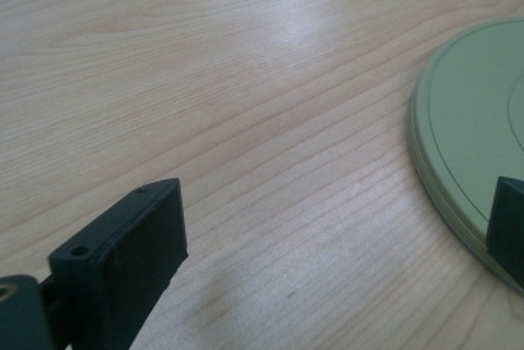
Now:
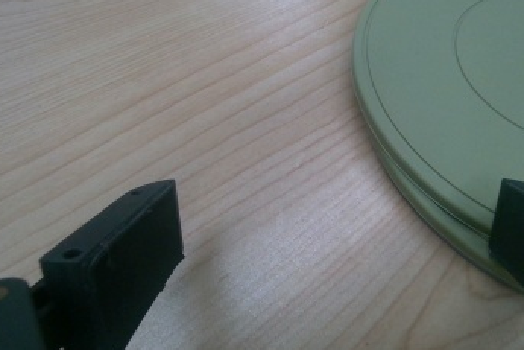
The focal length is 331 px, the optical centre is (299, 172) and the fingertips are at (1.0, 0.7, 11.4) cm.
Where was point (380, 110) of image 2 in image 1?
[432, 143]
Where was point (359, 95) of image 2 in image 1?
[415, 126]
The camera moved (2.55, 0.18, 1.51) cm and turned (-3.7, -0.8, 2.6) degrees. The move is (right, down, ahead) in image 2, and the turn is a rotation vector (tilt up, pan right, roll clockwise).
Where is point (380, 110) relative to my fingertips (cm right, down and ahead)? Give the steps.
In image 1: (432, 143)
Lens distortion: small
Corrected for the turn = (432, 143) rotated by (3.7, 0.8, -2.6) degrees = (437, 115)
Shift in x = 437 - 380 = 57 px
Pixels from centre = 437 - 299 = 138 px
Depth = (focal length · move right - pixels from centre · move ahead) / shift = (331 · 2.55 - 138 · 1.51) / 57 = (844.05 - 208.38) / 57 = 635.67 / 57 = 11.2 cm
Right of the camera = (x - centre x) · depth / focal length = (380 - 299) · 11.2 / 331 = 2.7 cm
Down from the camera = (y - centre y) · depth / focal length = (110 - 172) · 11.2 / 331 = -2.1 cm
Offset = (right, down, depth) - fingertips = (2.7, -2.1, 11.2) - (1.0, 0.7, 11.4) = (1.7, -2.8, -0.2) cm
Would closing now pinch that exact spot? no
